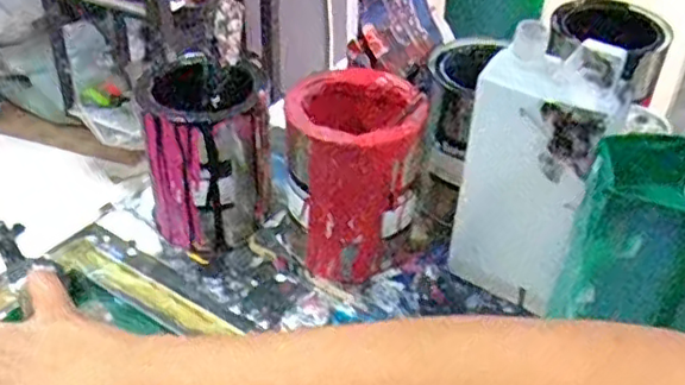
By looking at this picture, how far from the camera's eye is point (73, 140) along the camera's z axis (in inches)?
88.77

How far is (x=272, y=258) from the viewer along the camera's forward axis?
645 millimetres

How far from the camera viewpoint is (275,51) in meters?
2.164

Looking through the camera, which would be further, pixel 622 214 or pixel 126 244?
pixel 126 244

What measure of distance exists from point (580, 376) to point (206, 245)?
0.411 m

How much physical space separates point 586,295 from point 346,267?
198 millimetres

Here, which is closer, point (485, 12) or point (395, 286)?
point (395, 286)

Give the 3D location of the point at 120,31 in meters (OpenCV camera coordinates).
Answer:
(-0.630, -0.458, 2.071)

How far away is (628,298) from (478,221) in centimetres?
14.5

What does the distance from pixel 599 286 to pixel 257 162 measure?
309 millimetres

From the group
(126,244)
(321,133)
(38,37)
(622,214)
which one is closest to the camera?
(622,214)

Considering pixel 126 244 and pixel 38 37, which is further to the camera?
pixel 38 37

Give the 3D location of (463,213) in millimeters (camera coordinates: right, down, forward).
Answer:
(96, 17, 581)

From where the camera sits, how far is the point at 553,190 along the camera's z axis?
516 millimetres

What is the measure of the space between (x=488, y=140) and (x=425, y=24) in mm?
185

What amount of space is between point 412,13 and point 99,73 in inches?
62.49

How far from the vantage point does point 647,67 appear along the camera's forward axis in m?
0.697

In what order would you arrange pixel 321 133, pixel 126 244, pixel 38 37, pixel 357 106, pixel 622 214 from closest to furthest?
pixel 622 214 < pixel 321 133 < pixel 357 106 < pixel 126 244 < pixel 38 37

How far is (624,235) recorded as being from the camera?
1.448 ft

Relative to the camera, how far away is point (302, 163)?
1.849 feet

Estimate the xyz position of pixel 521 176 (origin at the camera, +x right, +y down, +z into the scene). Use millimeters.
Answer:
(130, -12, 529)

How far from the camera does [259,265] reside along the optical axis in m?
0.641

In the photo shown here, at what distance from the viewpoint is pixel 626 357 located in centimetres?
30.3
